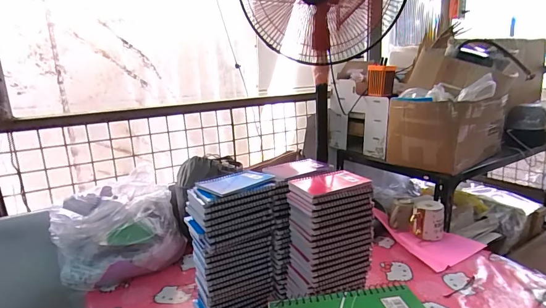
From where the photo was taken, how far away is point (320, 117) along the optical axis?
3.969ft

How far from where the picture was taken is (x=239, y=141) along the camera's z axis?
3.949 feet

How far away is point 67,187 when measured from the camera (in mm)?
929

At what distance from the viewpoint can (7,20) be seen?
56.65 inches

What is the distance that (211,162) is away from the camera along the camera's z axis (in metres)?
1.018

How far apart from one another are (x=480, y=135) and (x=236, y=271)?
867 mm

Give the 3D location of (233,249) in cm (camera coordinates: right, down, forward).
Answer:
(-7.3, 17.5, 63.0)

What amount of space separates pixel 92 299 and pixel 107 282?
45 millimetres

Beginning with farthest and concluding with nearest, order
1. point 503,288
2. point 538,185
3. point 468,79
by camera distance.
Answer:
point 538,185, point 468,79, point 503,288

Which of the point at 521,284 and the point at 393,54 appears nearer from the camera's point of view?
the point at 521,284

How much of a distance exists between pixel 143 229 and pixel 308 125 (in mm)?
695

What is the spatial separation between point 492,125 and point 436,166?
0.266 meters

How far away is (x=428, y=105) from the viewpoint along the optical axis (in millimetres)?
972

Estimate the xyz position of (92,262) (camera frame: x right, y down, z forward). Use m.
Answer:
(-0.420, 0.253, 0.801)

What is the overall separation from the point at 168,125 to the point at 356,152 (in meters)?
0.668

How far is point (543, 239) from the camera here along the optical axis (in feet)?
4.388

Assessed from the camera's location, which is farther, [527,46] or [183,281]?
[527,46]

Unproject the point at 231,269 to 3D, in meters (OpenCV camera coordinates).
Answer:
(-0.078, 0.217, 0.645)

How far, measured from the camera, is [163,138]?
107.2 centimetres

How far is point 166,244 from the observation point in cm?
85.6

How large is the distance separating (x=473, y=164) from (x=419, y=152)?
176 millimetres

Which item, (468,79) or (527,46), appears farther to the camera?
(527,46)

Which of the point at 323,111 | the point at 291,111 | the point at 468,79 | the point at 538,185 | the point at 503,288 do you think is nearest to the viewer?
the point at 503,288
